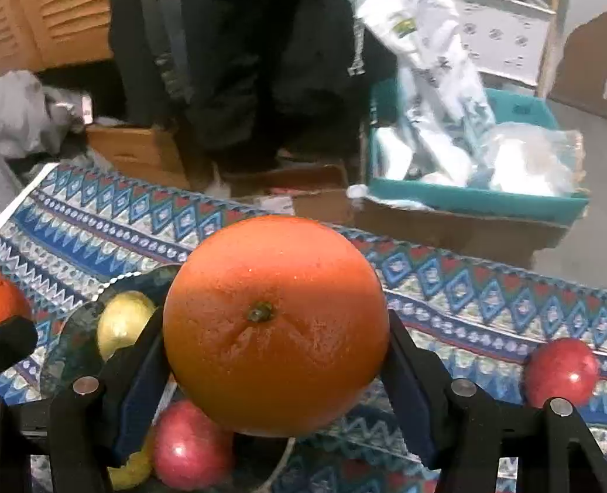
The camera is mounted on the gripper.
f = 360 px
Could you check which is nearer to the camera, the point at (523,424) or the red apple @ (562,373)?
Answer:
The point at (523,424) is the nearer one.
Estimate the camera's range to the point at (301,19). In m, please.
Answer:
0.498 m.
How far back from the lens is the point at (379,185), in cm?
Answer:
Its depth is about 46.7 cm.
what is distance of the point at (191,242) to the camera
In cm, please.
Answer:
Maybe 39.7 cm.
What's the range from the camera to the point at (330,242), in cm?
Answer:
It's about 10.0 cm away.
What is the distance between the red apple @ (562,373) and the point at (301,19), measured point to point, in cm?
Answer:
About 58.0 cm apart.
